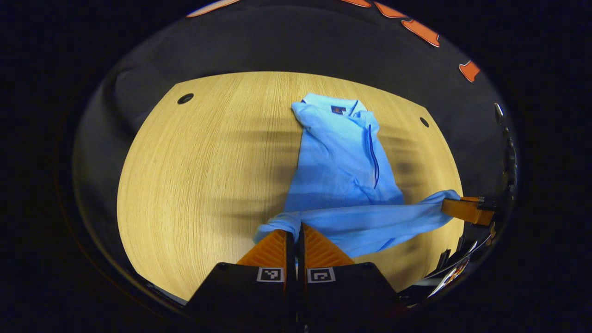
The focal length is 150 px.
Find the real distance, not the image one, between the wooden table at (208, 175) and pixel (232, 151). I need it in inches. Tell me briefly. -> It's about 3.0 in.
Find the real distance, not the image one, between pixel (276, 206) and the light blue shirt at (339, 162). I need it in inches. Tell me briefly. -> It's about 5.8 in.
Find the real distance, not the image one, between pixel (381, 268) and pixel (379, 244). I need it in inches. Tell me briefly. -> It's about 4.6 in.
